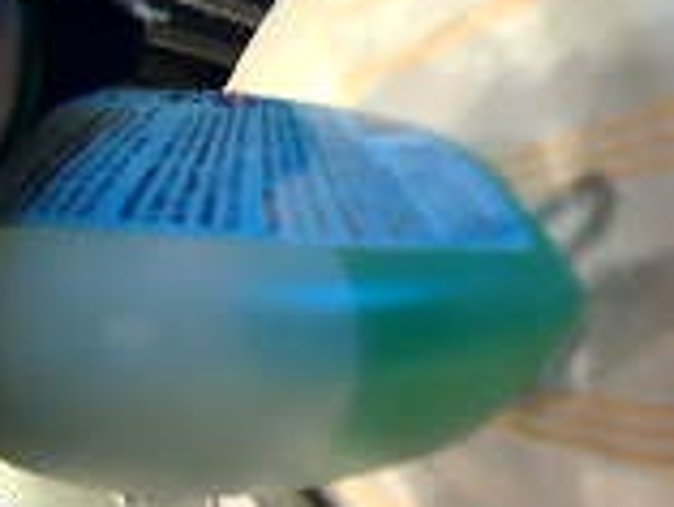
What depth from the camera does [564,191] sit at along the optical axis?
80 millimetres

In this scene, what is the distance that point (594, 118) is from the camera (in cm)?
7.2

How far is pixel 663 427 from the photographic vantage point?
51mm

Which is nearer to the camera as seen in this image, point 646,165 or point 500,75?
point 646,165

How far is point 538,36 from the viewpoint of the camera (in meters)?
0.087

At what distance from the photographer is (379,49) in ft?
0.525

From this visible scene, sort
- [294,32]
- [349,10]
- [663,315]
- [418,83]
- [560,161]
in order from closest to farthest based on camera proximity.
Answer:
1. [663,315]
2. [560,161]
3. [418,83]
4. [349,10]
5. [294,32]

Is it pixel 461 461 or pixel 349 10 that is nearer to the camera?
pixel 461 461

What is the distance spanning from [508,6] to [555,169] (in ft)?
0.232

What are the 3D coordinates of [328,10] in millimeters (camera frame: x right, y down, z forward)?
(-19, -176, 223)

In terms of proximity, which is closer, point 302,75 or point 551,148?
point 551,148

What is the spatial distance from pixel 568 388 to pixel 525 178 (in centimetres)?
6.2

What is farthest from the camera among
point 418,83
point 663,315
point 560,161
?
point 418,83

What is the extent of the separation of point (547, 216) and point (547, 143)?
0.022 meters

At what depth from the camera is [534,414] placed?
0.267 feet

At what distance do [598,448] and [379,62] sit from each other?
181mm

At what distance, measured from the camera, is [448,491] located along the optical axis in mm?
101

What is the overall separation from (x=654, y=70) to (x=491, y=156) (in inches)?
2.26

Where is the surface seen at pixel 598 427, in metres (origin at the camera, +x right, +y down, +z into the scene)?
(0.063, 0.047, 0.065)

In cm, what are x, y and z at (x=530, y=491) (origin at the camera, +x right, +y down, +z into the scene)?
(5.1, 7.3, 7.7)

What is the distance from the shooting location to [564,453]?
0.072 meters

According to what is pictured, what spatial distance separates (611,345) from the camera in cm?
6.6

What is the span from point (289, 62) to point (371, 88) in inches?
5.41
